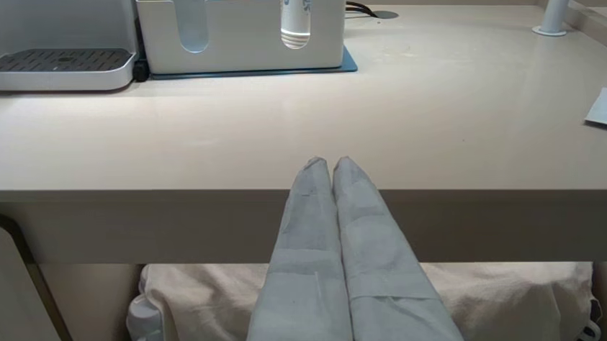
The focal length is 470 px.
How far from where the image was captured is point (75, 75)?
0.610 m

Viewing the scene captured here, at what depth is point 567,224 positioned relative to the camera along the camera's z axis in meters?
0.472

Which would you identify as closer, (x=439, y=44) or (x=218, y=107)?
(x=218, y=107)

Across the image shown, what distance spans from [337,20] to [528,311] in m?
0.515

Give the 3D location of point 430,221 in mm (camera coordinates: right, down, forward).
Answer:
(123, 51, 463)

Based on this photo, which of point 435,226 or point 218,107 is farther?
point 218,107

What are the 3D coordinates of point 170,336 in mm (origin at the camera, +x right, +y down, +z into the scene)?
(-209, 259, 711)

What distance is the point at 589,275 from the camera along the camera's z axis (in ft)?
2.470

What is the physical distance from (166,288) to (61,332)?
0.201 metres

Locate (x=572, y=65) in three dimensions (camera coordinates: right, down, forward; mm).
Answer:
(402, -157, 728)

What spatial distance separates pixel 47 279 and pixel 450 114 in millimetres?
507

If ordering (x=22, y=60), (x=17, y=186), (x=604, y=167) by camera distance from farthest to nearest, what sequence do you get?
(x=22, y=60), (x=604, y=167), (x=17, y=186)

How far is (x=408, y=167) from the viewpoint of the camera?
1.551 ft

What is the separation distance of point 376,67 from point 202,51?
0.251 m

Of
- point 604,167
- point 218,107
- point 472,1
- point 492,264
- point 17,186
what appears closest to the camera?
point 17,186

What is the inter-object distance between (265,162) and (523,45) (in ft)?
1.806

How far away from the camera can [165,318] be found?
709mm

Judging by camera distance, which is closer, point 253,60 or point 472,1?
point 253,60

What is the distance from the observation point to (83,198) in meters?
0.438

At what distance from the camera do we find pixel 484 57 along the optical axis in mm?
752

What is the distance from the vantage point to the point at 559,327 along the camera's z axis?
2.391 feet

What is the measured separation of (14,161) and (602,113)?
66.1 cm

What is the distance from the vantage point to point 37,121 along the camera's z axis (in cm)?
55.2
